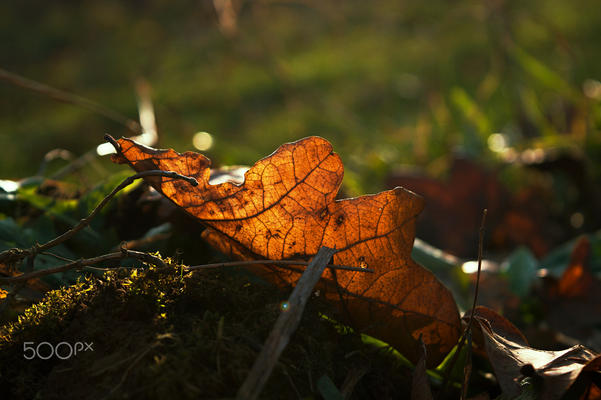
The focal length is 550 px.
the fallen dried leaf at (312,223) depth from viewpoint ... 14.8 centimetres.
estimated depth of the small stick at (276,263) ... 13.7 centimetres.
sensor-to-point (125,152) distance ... 13.9 centimetres.
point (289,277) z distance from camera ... 14.8 centimetres.
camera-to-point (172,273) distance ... 13.7 centimetres.
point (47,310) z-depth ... 13.3 centimetres.
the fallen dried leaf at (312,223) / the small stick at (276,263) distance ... 1.7 centimetres.
